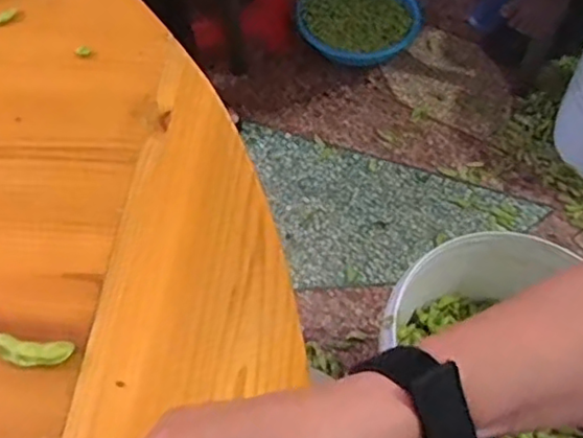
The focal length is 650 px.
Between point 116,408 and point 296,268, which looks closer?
point 116,408

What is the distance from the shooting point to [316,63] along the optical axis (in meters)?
1.469

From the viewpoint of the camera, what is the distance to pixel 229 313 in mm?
385

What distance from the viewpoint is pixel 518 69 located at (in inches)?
59.08

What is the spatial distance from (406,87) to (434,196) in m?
0.293

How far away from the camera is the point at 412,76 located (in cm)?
148.5

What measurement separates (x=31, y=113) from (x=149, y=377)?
0.215m

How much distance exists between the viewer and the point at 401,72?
1.488m

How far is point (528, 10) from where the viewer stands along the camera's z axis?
170.9 centimetres

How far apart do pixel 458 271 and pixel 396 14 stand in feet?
2.516

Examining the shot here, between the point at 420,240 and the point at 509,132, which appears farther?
the point at 509,132

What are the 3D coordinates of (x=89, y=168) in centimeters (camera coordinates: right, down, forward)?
(-13.6, -3.5, 43.2)

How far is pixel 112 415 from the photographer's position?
1.168 feet

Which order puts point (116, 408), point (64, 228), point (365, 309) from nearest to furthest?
point (116, 408), point (64, 228), point (365, 309)

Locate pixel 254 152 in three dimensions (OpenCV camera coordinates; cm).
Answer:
(-7.8, -14.4, 136.1)

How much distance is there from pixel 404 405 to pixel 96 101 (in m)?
0.311

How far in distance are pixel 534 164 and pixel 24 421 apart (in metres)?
1.228

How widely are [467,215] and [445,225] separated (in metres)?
0.055

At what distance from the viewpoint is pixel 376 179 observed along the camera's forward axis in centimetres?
134.4

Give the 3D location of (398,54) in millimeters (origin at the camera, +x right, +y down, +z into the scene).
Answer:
(252, -386, 1484)

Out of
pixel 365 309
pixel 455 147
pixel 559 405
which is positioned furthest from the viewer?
pixel 455 147

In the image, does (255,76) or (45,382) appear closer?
(45,382)

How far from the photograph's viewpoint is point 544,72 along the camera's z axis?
58.78 inches
